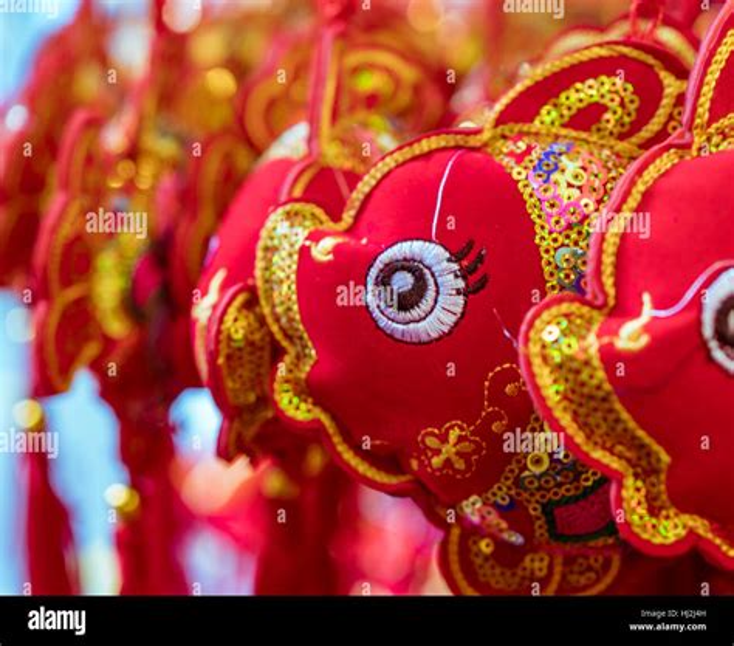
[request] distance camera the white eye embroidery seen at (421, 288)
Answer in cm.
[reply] 47.7
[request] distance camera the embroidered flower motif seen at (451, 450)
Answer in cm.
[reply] 49.1
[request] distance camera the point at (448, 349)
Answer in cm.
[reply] 47.9
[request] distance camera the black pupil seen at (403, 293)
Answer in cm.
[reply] 48.0
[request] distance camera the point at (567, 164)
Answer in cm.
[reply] 48.8
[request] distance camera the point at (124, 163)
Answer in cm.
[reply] 64.4
